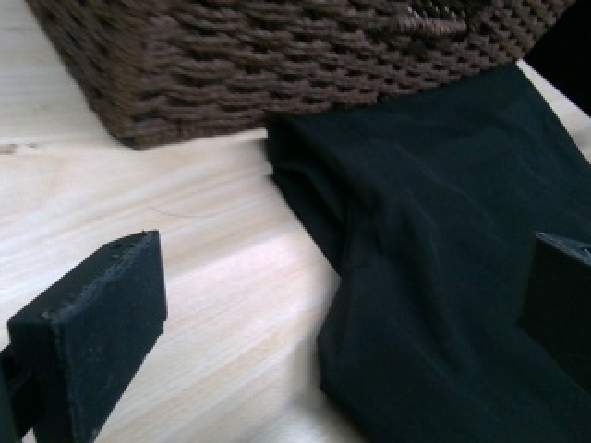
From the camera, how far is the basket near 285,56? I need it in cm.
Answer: 19.5 centimetres
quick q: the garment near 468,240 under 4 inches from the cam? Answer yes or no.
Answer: no
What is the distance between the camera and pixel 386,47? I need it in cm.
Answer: 23.9 centimetres
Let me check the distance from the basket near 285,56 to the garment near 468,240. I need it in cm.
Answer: 12.9 centimetres
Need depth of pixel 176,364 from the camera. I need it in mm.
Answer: 140 millimetres
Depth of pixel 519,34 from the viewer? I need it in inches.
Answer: 13.0 inches
